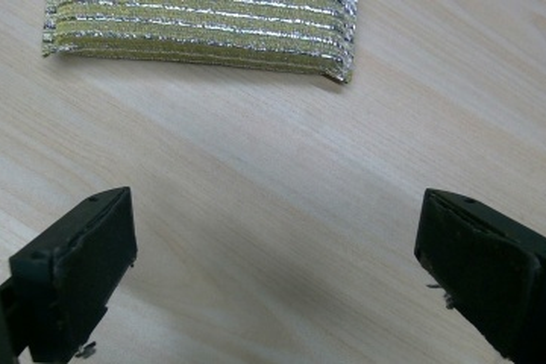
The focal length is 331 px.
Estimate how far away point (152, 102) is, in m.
0.140
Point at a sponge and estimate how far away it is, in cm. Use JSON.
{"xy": [199, 29], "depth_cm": 13.4}
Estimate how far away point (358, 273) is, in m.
0.134
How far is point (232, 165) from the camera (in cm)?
13.8
